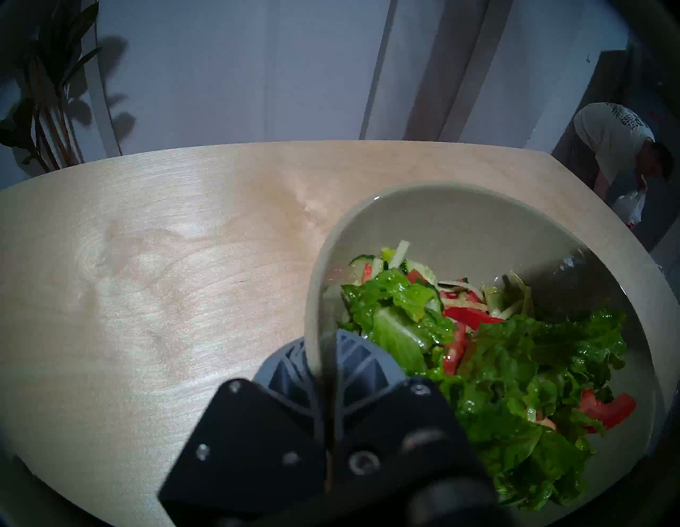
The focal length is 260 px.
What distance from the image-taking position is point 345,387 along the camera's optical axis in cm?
8.0

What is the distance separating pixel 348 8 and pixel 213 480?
4.738 ft

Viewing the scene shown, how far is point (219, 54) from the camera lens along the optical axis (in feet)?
3.423

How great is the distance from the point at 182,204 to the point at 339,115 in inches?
51.50

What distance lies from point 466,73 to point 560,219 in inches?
67.38

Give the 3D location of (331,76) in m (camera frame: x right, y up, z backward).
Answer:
(-0.015, 0.887, -1.157)

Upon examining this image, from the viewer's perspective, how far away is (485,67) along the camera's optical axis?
1366 mm

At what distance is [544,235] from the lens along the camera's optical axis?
0.163 m

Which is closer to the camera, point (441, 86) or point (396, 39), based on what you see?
point (396, 39)

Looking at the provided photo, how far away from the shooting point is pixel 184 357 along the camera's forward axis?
0.164 metres

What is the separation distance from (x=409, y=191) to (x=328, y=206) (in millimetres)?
149

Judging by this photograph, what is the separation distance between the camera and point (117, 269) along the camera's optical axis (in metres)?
0.195

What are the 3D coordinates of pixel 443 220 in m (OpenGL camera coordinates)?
(0.074, 0.028, -0.172)

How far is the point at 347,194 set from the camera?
1.021 feet

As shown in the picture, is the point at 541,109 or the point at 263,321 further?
the point at 541,109

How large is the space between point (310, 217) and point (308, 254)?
5.3 cm

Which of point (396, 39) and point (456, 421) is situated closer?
point (456, 421)

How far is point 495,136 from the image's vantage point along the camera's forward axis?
1805 millimetres

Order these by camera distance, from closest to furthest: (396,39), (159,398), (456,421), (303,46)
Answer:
(456,421), (159,398), (303,46), (396,39)

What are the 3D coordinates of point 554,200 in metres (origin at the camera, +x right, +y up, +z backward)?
(0.404, 0.111, -0.417)

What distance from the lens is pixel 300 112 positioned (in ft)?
4.127

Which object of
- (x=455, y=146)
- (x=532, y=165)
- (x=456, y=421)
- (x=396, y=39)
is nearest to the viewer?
(x=456, y=421)

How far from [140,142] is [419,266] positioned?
1.599 m
